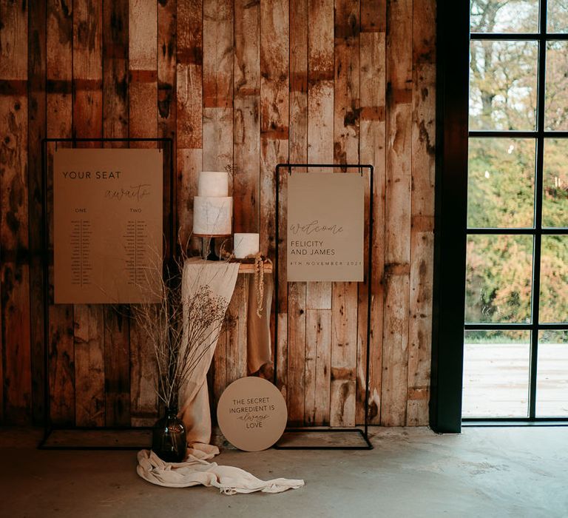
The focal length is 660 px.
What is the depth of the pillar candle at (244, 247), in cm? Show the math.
Endpoints: (245, 233), (245, 259)
True span ≈ 12.8 cm
Span in the image = 259 − 233 = 26 px
Depth = focal length × true span / span in the image = 660 × 12.8 / 26 = 324.9 cm
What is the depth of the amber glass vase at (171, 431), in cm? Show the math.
Endpoints: (171, 406), (171, 462)
True span ≈ 26.6 cm
Span in the image = 462 − 406 = 56 px
Depth = focal length × true span / span in the image = 660 × 26.6 / 56 = 313.5 cm
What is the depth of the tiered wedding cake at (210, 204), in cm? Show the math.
Endpoints: (214, 171), (212, 237)
True span ≈ 32.0 cm
Span in the image = √((214 − 212)² + (237 − 171)²) = 66 px
Depth = focal length × true span / span in the image = 660 × 32.0 / 66 = 320.0 cm
